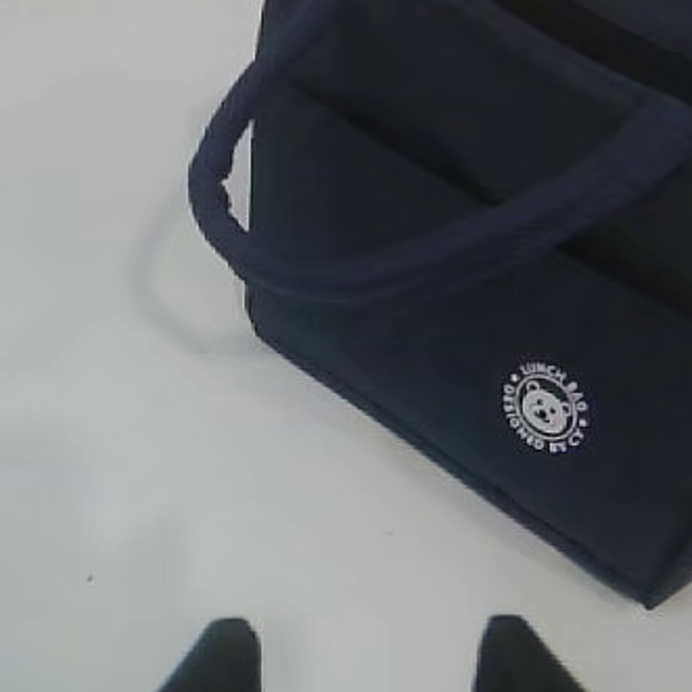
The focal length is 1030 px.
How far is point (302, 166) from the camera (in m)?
0.399
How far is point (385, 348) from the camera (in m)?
0.427
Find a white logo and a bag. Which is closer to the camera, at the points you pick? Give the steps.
White logo: pixel (544, 402), depth ≈ 38.5 cm
Bag: pixel (586, 203), depth ≈ 30.2 cm
Comparison: 30.2 < 38.5
Answer: bag
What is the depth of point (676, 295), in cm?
31.8
